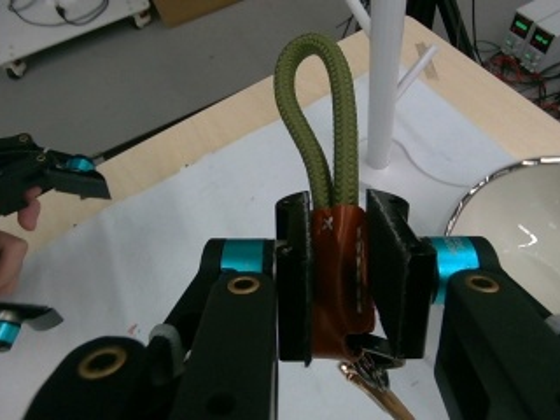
- Which of these two is further from the camera: the surface at (123, 366), the surface at (480, 256)?
- The surface at (480, 256).
- What's nearer the camera in this picture, the surface at (165, 137) or the surface at (60, 158)?
- The surface at (60, 158).
- Which is further off, the surface at (265, 249) or the surface at (119, 312)?
- The surface at (119, 312).
